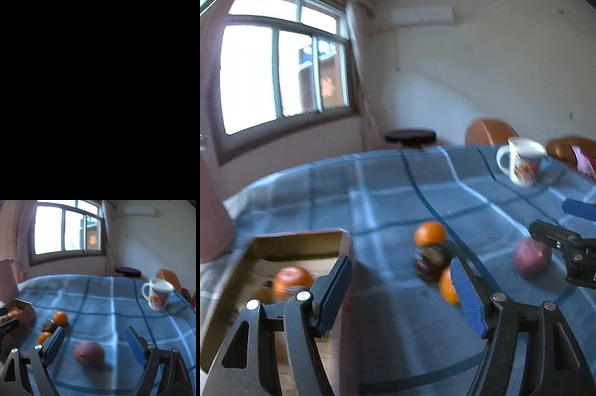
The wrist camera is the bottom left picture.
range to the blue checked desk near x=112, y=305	0.31 m
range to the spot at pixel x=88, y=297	0.36 m
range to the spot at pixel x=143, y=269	2.12 m
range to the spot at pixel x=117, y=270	2.00 m
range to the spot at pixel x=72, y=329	0.21 m
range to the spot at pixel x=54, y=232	1.09 m
